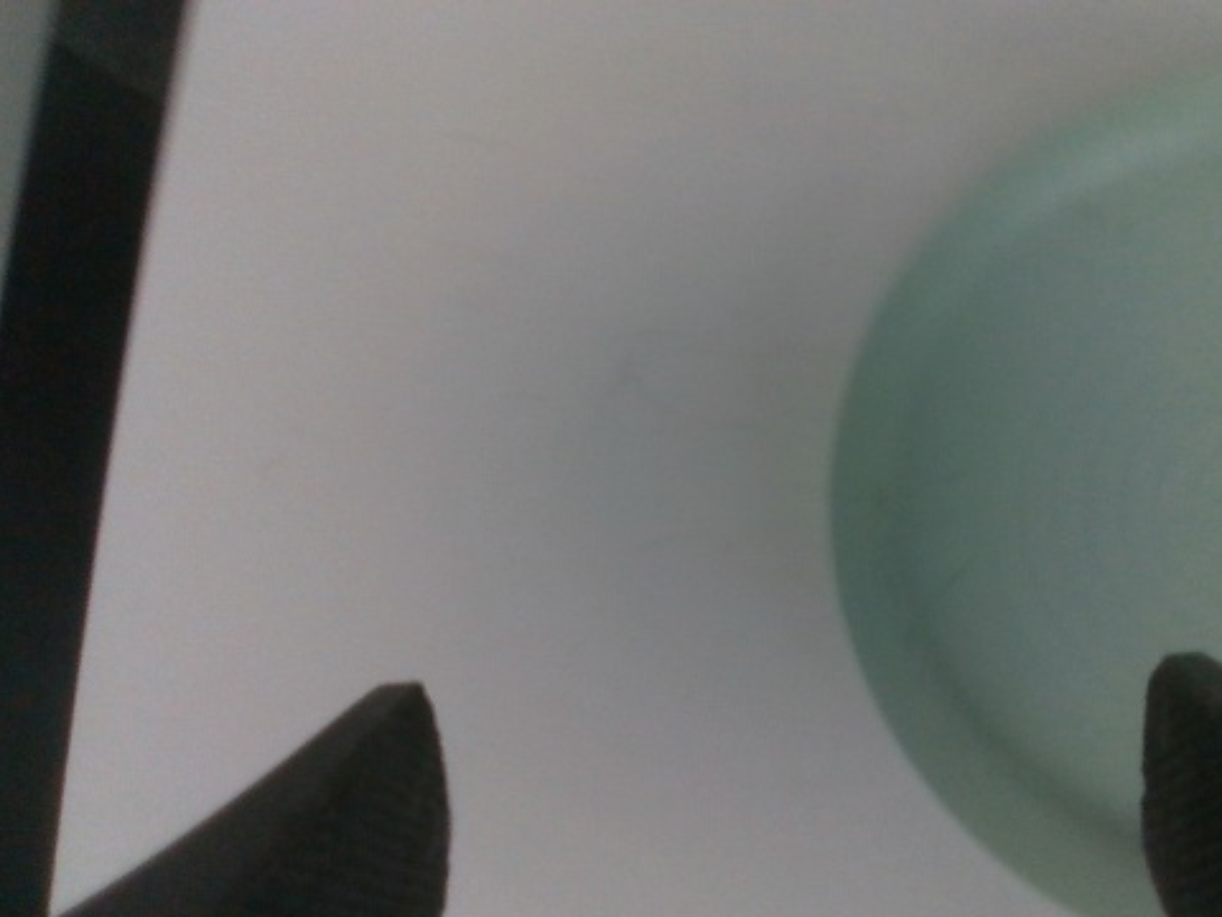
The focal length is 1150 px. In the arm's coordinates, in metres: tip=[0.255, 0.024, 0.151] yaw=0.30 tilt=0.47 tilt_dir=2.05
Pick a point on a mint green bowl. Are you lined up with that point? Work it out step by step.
Mint green bowl: at (1210, 424)
Where the gripper would land: (855, 642)
Error right in the image ≈ 0.077 m
Error up in the image ≈ 0.043 m
Image right, in the arm's axes = (cos(yaw), sin(yaw)) = (cos(0.30), sin(0.30)) = (0.955, 0.296)
Image up, in the arm's axes = (-sin(yaw), cos(yaw)) = (-0.296, 0.955)
Move = error right · image right + error up · image up = 0.077 · (0.955, 0.296) + 0.043 · (-0.296, 0.955) = (0.061, 0.064) m
New position = tip + move = (0.255, 0.024) + (0.061, 0.064) = (0.316, 0.088) m
Distance to move = √(0.061² + 0.064²) = 0.088 m
Lined up (within 0.02 m)? 0.088 ≥ 0.02, so no
